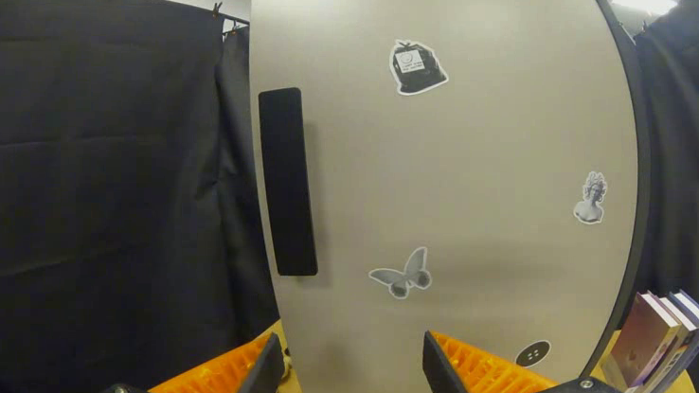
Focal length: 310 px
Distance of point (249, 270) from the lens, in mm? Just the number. 941
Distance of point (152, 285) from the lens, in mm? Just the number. 752
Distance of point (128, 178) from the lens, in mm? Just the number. 739
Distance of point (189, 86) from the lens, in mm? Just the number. 956
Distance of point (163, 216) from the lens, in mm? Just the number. 825
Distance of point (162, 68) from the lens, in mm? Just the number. 854
